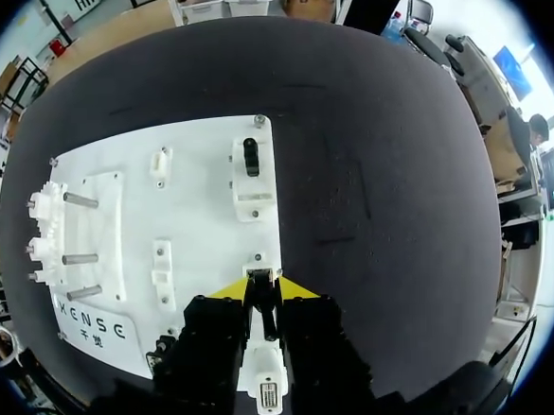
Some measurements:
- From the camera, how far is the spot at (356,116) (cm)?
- 18.6cm
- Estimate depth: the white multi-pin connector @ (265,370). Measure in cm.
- 8.4cm
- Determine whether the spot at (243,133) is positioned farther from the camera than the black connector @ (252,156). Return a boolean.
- true
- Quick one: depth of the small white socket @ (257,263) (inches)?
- 5.5in
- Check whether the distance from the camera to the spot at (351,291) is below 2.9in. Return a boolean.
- false
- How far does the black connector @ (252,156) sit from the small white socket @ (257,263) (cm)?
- 7.6cm
